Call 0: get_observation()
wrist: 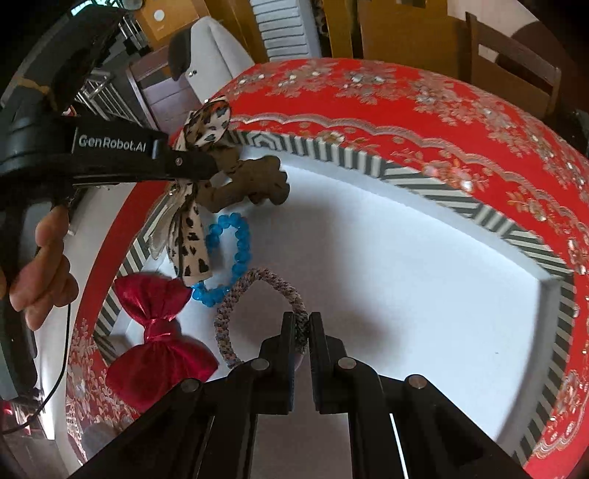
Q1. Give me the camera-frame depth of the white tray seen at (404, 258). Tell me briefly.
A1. Its depth is about 5.5 inches.

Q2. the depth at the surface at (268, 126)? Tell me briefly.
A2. Looks like 8.9 inches.

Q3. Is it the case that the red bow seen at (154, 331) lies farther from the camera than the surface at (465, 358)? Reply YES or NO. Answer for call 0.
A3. YES

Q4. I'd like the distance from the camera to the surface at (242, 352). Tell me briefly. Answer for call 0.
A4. The depth is 5.4 inches.

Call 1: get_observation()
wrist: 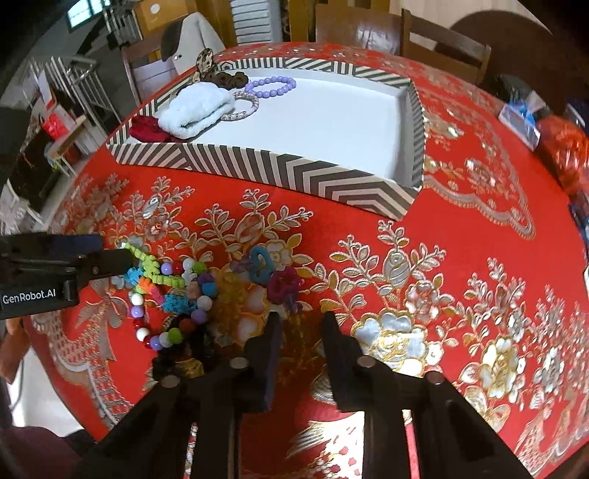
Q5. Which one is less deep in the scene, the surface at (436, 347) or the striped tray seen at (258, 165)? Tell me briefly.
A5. That's the surface at (436, 347).

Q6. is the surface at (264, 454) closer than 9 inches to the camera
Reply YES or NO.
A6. YES

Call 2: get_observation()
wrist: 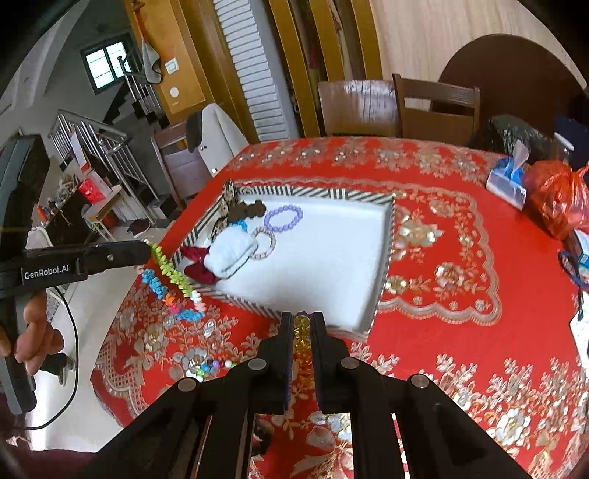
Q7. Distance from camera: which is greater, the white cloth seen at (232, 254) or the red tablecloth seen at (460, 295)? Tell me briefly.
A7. The white cloth is further.

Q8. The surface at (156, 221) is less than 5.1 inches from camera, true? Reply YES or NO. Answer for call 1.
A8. NO

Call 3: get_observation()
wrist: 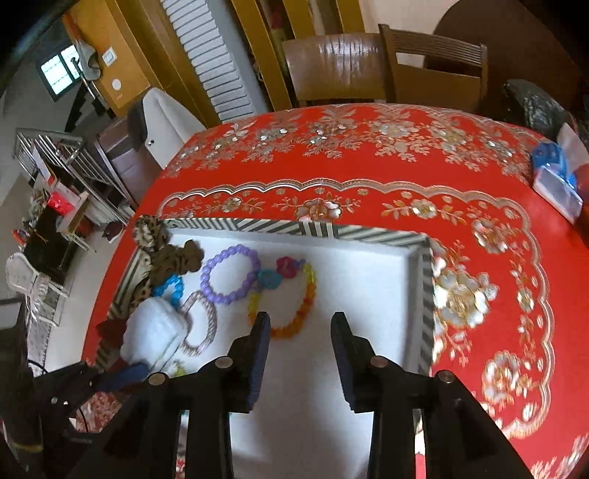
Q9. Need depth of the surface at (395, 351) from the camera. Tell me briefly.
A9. 6.2 inches or so.

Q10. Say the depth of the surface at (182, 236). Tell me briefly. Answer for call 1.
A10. Approximately 6.1 inches.

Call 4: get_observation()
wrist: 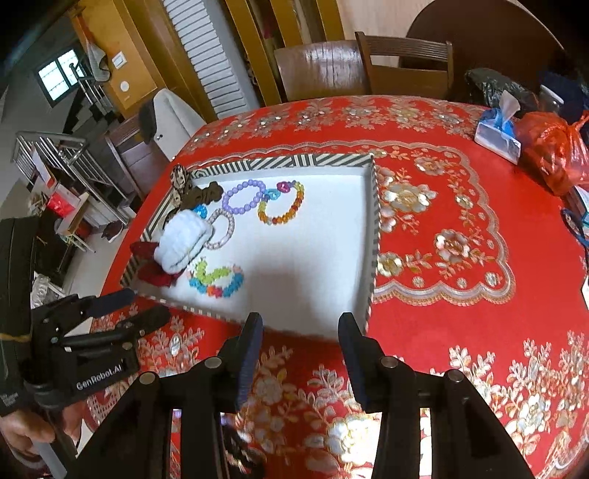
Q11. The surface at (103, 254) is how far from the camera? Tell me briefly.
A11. 67.1 inches.

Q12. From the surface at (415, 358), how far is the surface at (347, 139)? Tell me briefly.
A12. It's about 13.7 inches.

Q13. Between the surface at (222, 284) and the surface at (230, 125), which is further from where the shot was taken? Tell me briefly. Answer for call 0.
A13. Farther: the surface at (230, 125)

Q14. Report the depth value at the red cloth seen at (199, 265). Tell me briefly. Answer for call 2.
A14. It's about 12.7 inches away.

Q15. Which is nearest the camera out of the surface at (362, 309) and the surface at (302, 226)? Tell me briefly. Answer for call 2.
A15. the surface at (362, 309)

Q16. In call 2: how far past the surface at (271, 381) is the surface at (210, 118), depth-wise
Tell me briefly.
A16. The gap is 27.5 inches.

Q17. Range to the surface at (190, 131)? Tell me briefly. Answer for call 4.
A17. Maybe 28.6 inches.

